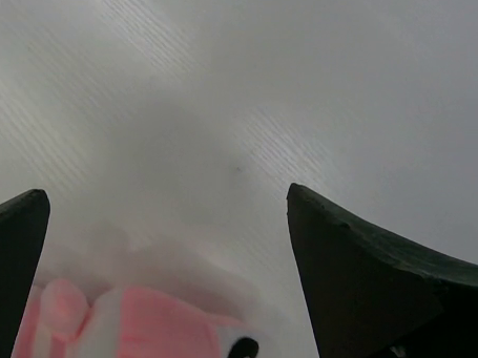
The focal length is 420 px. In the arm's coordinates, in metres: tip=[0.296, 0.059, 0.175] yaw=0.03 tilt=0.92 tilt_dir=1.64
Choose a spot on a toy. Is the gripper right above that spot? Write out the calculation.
Toy: at (140, 339)
Going straight down, the gripper lands at: (187, 177)
Gap right in the image ~ -0.024 m
Gap up in the image ~ -0.085 m
Image right, in the arm's axes = (cos(yaw), sin(yaw)) = (cos(0.03), sin(0.03)) = (1.000, 0.030)
Image up, in the arm's axes = (-sin(yaw), cos(yaw)) = (-0.030, 1.000)
Move = gap right * image right + gap up * image up = -0.024 * (1.000, 0.030) + (-0.085) * (-0.030, 1.000) = (-0.021, -0.086) m
Target = tip + move = (0.296, 0.059) + (-0.021, -0.086) = (0.275, -0.027) m
Length of the move = sqrt((-0.021)**2 + (-0.086)**2) = 0.089 m
Lined up (within 0.02 m)? 0.089 >= 0.02, so no
